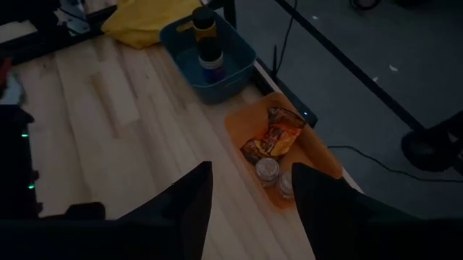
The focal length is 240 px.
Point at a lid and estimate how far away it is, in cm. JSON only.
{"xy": [203, 14], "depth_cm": 47.7}
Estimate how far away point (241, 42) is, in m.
0.49
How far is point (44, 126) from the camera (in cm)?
49.3
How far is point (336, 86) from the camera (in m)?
1.68
